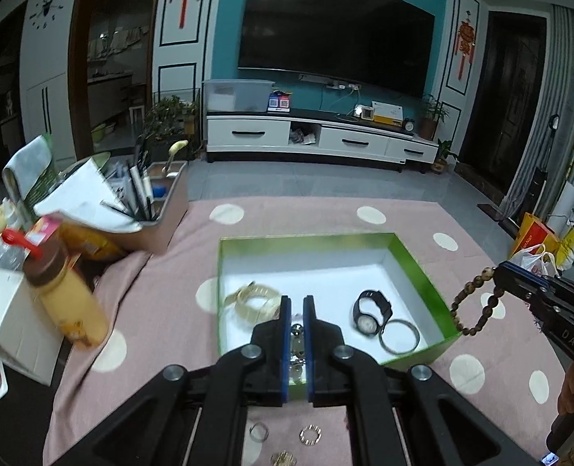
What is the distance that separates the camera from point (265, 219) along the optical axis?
1.659 ft

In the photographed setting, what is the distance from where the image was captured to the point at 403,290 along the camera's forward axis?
359 millimetres

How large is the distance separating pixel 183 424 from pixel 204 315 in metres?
0.276

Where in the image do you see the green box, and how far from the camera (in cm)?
(427, 283), 30.7 cm

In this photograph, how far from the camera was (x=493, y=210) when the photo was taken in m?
1.772

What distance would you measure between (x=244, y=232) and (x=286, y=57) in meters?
1.777

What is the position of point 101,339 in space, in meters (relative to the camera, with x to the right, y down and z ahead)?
(-0.247, 0.139, 0.244)

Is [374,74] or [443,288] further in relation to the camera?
[374,74]

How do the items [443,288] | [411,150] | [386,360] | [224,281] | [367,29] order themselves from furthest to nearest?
[411,150] → [367,29] → [443,288] → [224,281] → [386,360]

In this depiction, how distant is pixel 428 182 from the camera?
2.043m

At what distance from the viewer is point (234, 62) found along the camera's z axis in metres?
1.617

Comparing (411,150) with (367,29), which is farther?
(411,150)

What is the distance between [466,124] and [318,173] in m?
1.991

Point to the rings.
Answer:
[259,431]

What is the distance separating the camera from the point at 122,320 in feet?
0.917

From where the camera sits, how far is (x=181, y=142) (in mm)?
344

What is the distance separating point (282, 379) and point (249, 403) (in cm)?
1.4

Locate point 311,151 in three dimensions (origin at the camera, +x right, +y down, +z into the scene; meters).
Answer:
(0.190, -0.628, 1.870)

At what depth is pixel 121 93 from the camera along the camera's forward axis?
8.323 feet
